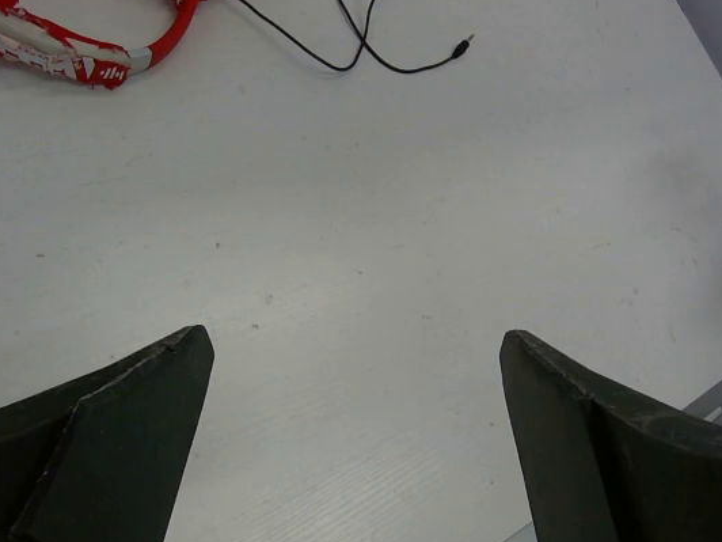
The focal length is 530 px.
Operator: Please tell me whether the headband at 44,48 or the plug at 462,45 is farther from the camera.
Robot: the plug
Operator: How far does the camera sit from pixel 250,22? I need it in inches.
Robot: 15.5 inches
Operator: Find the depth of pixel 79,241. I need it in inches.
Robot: 11.8 inches
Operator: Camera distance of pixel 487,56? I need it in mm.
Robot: 485 millimeters
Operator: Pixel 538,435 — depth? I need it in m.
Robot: 0.114 meters
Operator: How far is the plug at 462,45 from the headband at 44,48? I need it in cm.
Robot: 32.7 centimeters
